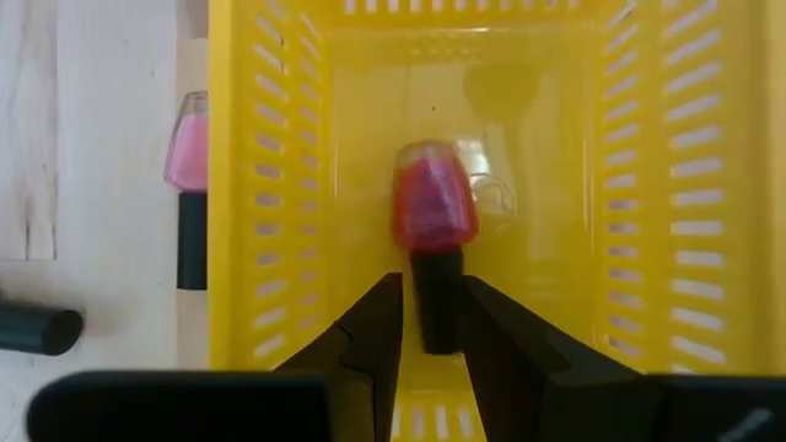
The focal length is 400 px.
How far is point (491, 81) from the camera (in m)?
0.13
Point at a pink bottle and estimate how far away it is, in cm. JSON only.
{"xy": [190, 184], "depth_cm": 12.5}
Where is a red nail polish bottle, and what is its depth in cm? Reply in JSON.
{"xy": [432, 203], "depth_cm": 11.5}
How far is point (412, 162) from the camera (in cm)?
12.0
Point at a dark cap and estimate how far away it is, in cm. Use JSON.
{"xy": [37, 329], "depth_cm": 12.8}
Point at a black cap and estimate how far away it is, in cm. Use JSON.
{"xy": [436, 301], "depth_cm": 11.7}
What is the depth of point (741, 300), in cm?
8.3
